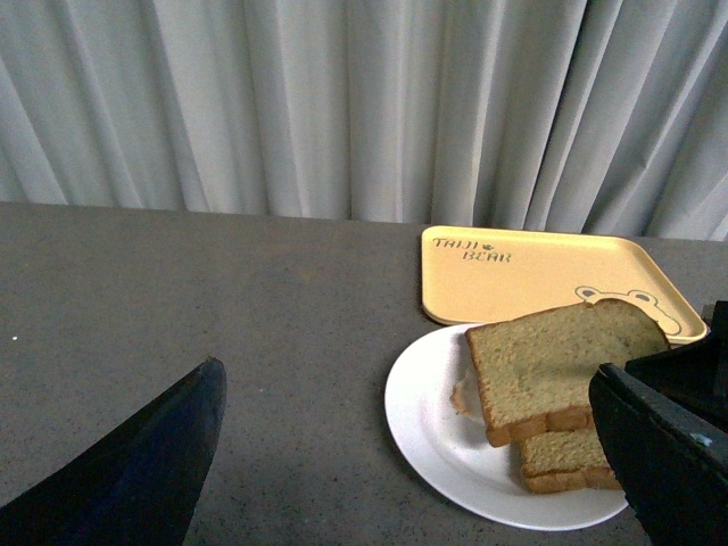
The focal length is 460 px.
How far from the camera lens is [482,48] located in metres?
0.557

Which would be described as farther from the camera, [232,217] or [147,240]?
[232,217]

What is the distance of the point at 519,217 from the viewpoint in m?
0.694

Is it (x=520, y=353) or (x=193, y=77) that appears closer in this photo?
(x=520, y=353)

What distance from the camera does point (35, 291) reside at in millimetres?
552

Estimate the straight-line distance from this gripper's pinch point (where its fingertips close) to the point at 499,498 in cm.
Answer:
25.4

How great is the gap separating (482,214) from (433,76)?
0.232m

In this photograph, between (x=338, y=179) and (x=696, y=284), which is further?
(x=338, y=179)

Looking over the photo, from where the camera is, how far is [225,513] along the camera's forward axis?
31.1cm

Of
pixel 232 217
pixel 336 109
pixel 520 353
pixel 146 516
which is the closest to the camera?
pixel 146 516

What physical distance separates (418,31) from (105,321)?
1.690 feet

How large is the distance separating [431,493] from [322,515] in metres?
0.080

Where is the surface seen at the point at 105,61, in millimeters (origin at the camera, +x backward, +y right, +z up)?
(-611, -351, 296)

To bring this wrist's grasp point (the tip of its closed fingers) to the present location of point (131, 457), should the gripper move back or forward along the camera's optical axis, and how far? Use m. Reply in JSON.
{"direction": "back", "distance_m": 0.033}

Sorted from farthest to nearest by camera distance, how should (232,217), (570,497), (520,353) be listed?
1. (232,217)
2. (520,353)
3. (570,497)

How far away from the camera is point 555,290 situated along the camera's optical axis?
0.560 metres

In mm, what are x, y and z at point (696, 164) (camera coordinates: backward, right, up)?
(-625, 464, 160)

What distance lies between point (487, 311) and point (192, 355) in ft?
1.055

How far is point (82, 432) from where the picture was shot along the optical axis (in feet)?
1.212

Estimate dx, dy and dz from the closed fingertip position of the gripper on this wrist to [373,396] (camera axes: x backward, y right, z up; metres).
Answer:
(-0.305, 0.001, -0.084)

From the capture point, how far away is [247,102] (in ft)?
2.130

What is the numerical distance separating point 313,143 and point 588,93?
1.232 ft

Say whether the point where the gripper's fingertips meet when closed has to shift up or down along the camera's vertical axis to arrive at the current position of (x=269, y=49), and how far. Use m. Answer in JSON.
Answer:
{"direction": "up", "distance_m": 0.314}

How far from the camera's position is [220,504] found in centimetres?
31.7

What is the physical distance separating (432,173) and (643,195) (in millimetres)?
319

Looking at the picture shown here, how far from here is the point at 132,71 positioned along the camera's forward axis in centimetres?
62.9

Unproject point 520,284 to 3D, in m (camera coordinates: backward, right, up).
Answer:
(-0.569, 0.197, -0.007)
